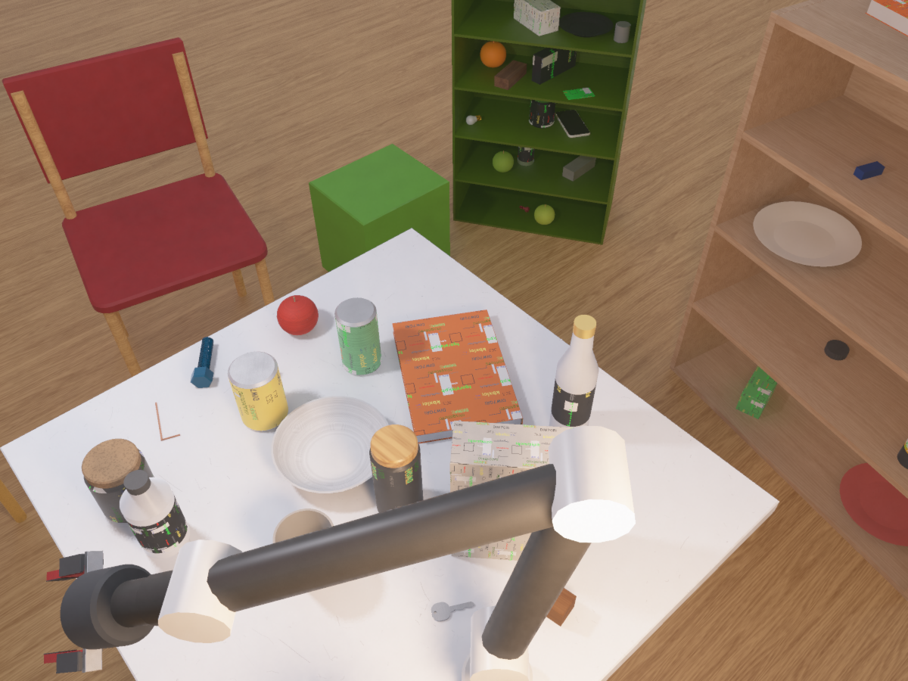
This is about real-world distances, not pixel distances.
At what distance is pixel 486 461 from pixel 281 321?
56.0cm

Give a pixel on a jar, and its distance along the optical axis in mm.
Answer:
(396,467), 1024 mm

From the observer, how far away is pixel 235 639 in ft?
3.317

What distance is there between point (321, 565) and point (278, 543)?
5.4 centimetres

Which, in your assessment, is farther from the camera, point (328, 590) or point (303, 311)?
point (303, 311)

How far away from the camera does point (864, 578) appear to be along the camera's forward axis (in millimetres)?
1881

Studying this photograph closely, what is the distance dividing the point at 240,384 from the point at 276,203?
1869mm

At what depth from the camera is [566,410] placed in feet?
3.833

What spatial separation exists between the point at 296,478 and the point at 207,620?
0.458 m

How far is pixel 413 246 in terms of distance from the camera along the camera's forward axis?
1548 millimetres

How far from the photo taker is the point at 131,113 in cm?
201.9

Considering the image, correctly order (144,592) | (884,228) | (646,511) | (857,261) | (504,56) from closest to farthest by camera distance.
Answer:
1. (144,592)
2. (646,511)
3. (884,228)
4. (857,261)
5. (504,56)

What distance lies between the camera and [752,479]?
207.4 cm

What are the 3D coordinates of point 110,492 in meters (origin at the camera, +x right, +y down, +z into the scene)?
(-0.461, 0.205, 1.067)

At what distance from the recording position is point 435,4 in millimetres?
4073

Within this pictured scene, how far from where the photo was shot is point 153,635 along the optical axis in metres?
1.015

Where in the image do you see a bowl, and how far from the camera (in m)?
[327,444], 1.216 m

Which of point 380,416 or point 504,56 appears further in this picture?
point 504,56

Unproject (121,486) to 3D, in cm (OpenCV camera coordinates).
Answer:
(-44.8, 19.7, 107.0)
